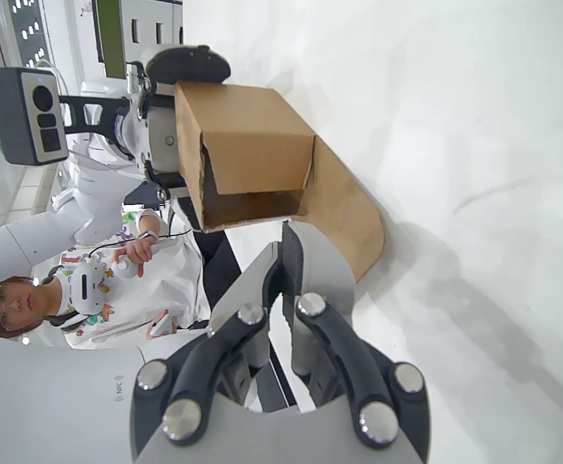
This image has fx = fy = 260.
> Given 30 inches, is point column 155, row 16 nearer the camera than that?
No
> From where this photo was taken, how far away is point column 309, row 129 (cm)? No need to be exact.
Approx. 18 centimeters
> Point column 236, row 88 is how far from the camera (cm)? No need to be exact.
Approx. 21 centimeters
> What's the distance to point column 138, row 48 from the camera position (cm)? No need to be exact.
Approx. 132 centimeters
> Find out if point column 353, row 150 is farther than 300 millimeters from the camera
No
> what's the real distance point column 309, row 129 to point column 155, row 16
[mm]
Approx. 1600 millimeters
